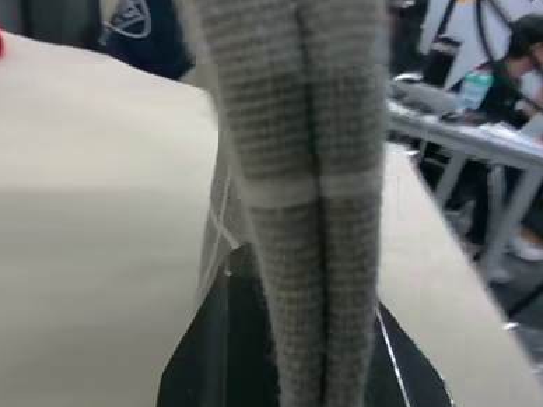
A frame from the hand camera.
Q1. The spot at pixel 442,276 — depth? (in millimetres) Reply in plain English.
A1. The estimated depth of the spot at pixel 442,276 from the camera is 369 millimetres.

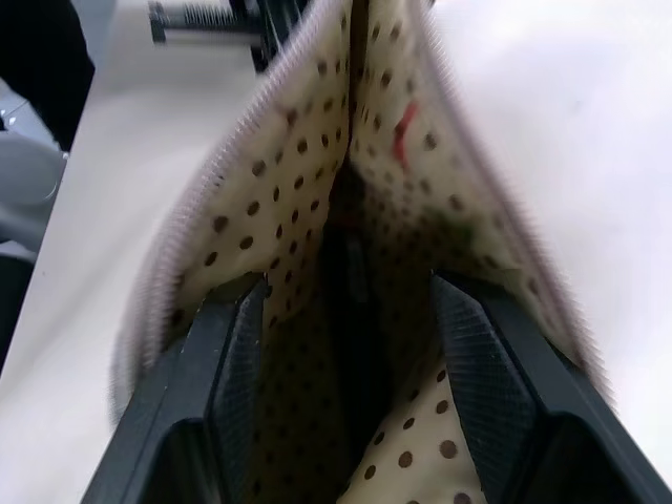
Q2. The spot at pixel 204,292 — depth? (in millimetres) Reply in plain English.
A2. The estimated depth of the spot at pixel 204,292 from the camera is 81 millimetres.

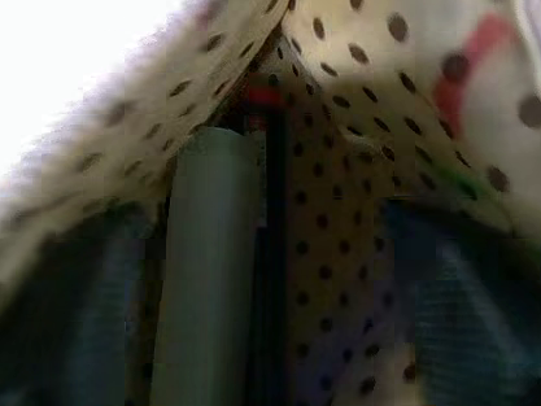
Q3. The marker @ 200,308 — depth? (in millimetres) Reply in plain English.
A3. The estimated depth of the marker @ 200,308 from the camera is 115 millimetres.

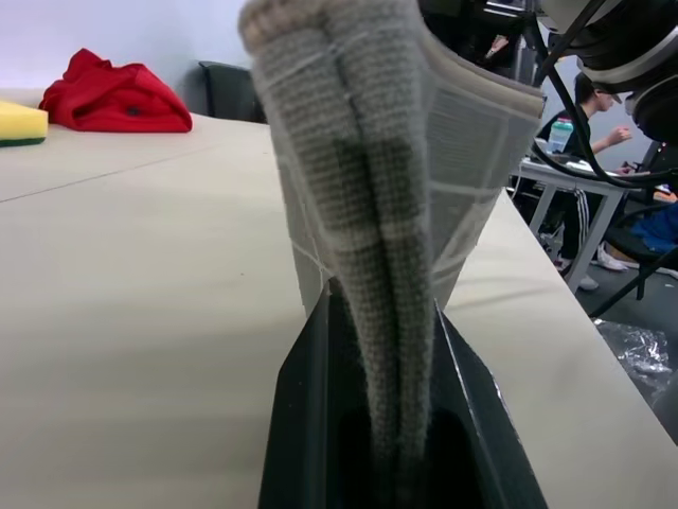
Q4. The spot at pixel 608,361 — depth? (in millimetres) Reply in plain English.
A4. The estimated depth of the spot at pixel 608,361 from the camera is 257 millimetres.

